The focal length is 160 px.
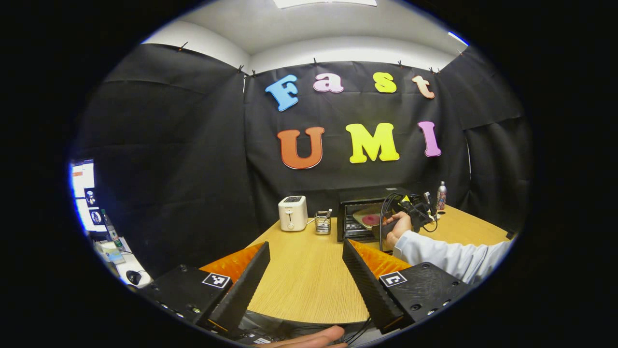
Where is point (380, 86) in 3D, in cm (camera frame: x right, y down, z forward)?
(53.8, -75.5, 84.6)

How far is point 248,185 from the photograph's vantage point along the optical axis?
0.966 meters

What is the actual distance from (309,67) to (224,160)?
99.3 centimetres

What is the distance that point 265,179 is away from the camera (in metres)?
0.979

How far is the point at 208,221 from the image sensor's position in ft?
2.255

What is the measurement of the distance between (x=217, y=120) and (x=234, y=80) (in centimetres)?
41.2

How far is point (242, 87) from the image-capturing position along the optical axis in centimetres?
87.8

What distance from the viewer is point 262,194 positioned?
100.4 centimetres

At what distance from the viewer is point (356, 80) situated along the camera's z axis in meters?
0.878

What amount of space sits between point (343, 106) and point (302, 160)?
19.53 inches

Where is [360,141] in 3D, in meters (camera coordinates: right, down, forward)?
(0.333, -0.253, 0.891)

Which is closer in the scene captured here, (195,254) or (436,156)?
(195,254)

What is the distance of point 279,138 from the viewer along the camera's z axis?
3.157 ft

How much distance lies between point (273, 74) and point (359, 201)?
1.184m

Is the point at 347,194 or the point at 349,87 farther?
the point at 349,87

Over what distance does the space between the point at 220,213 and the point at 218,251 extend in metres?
0.269

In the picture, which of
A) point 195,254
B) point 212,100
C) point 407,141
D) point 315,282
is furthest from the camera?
point 407,141

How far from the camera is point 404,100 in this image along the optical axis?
2.631ft

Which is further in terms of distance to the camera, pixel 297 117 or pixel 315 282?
pixel 297 117

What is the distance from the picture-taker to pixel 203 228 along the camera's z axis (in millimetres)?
654

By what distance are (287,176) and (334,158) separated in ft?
1.048

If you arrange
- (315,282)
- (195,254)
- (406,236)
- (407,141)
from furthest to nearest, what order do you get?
(407,141), (195,254), (315,282), (406,236)

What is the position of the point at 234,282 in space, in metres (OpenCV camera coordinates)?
(-0.046, 0.076, 0.068)
